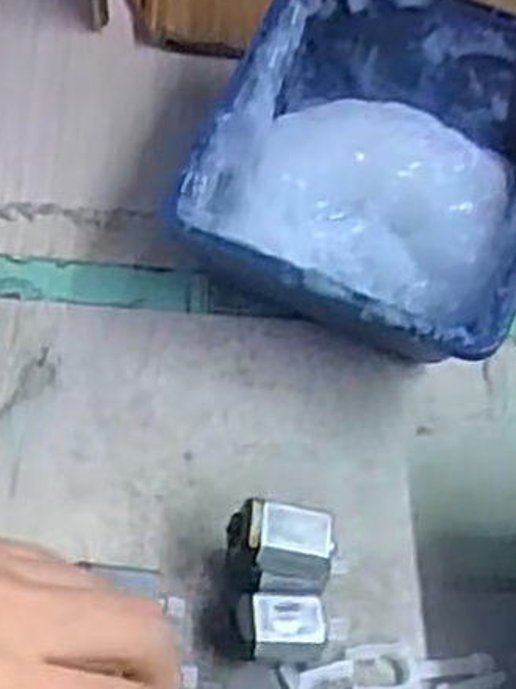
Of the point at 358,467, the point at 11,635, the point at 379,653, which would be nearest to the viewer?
the point at 11,635

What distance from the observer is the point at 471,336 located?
33.9 cm

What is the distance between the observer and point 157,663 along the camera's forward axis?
0.839ft

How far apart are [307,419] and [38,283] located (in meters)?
0.101

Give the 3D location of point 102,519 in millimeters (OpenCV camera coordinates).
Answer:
(-46, 52, 337)

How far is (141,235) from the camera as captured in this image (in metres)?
0.400

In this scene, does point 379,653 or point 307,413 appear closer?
point 379,653

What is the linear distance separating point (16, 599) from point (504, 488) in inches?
7.05

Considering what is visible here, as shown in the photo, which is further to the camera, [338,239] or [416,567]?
[338,239]

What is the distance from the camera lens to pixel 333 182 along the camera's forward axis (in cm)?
38.8

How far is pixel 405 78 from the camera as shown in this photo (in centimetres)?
41.8

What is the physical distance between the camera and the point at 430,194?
15.22 inches

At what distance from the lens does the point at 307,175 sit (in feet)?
1.268

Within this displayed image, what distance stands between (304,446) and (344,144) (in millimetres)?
104

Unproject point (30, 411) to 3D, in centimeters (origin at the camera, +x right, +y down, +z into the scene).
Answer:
(-7.1, 2.1, 35.3)

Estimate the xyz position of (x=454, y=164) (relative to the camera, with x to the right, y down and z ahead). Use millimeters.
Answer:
(64, -58, 394)

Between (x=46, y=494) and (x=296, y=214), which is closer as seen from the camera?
(x=46, y=494)

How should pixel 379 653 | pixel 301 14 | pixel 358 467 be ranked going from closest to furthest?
pixel 379 653
pixel 358 467
pixel 301 14

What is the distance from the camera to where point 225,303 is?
388 millimetres

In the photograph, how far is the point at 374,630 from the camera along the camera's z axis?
32.6 cm

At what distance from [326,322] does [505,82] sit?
0.105m

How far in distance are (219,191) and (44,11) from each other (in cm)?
14.4

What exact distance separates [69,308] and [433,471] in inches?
5.08
